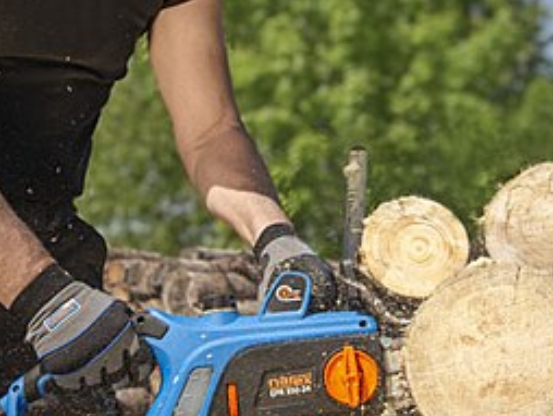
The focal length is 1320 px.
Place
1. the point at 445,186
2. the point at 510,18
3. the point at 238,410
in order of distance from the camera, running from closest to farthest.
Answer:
1. the point at 238,410
2. the point at 445,186
3. the point at 510,18

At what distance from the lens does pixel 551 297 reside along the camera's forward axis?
2736 mm

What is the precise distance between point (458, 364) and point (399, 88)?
1108 cm

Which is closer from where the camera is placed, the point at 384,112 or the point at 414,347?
the point at 414,347

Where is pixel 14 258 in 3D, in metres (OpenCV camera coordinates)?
(-0.45, 0.09, 2.29)

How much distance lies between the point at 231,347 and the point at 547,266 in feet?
3.40

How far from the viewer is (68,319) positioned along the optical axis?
222cm

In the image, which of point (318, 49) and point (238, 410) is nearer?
point (238, 410)

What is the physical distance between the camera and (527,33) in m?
17.8

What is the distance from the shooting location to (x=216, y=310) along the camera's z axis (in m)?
2.55

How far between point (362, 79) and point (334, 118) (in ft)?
1.72

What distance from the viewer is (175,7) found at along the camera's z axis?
2.94 metres

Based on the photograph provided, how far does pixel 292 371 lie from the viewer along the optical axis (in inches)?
92.4

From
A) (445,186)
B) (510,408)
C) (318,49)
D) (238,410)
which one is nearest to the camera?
(238,410)

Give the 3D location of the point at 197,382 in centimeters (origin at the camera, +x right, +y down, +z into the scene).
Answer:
(-14, 31, 234)

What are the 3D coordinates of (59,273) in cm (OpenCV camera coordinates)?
(-37, 11, 230)

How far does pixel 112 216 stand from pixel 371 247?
21.4 feet

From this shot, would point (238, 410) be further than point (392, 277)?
No

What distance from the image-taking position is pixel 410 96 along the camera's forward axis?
531 inches

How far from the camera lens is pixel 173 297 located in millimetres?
4576

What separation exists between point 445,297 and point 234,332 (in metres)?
0.63

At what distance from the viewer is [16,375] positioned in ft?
8.80

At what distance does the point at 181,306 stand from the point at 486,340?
1.94m
